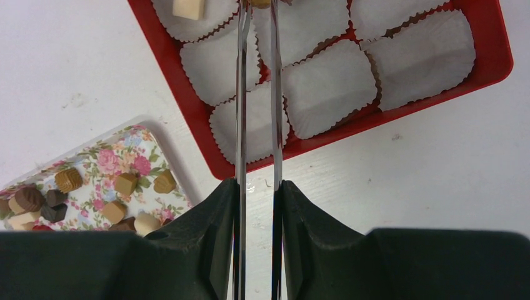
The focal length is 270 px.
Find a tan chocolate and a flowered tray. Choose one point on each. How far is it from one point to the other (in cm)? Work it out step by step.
Tan chocolate: pixel (69, 180), depth ≈ 34.2 cm
Flowered tray: pixel (127, 152), depth ≈ 33.4 cm
Difference in the image plane ≈ 8.7 cm
Depth difference = 34.2 - 33.4 = 0.8 cm
Straight-line distance = √(difference in the image plane² + depth difference²) = √(8.7² + 0.8²) = 8.7 cm
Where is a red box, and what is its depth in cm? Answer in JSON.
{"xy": [494, 62], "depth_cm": 20.5}
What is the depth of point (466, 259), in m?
0.032
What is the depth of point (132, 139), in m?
0.328
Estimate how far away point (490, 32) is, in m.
0.205
